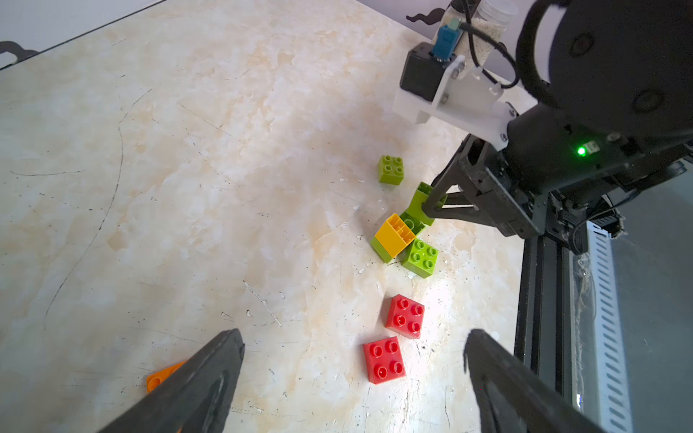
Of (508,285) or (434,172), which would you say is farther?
(434,172)

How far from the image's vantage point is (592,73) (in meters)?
0.088

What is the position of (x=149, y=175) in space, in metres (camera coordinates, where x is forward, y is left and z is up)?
(0.281, 0.233, 0.034)

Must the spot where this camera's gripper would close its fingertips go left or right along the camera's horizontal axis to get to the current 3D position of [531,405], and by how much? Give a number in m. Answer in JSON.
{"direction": "right", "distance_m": 0.048}

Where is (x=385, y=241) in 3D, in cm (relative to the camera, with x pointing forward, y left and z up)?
(26.8, -4.0, -3.5)

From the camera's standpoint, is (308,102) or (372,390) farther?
(308,102)

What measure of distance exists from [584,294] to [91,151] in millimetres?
641

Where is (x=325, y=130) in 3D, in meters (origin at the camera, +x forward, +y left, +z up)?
(0.368, 0.037, 0.109)

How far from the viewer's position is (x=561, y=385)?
0.266 metres

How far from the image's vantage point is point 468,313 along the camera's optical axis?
284 millimetres

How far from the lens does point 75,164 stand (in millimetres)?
270

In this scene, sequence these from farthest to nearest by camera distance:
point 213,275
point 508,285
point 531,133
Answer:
point 508,285 → point 213,275 → point 531,133

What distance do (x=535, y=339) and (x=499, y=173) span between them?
0.781 feet

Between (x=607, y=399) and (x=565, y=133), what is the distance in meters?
0.312

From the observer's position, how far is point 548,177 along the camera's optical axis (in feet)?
0.538

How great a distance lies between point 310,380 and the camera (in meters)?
0.224

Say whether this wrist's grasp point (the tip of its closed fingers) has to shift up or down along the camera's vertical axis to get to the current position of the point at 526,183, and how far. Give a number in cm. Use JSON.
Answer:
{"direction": "up", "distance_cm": 6.6}

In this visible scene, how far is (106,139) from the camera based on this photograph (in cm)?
29.0

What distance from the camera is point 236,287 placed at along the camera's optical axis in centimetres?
24.7

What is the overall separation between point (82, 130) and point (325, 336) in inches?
14.34

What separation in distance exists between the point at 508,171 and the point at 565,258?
0.927 ft

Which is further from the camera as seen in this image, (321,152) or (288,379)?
(321,152)

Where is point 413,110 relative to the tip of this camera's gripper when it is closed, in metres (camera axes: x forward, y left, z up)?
(0.099, -0.051, 0.122)

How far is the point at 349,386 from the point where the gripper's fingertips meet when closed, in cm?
17.2

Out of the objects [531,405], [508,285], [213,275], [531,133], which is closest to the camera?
[531,405]

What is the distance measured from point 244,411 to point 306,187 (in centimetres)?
22.0

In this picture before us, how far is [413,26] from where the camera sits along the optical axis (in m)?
0.602
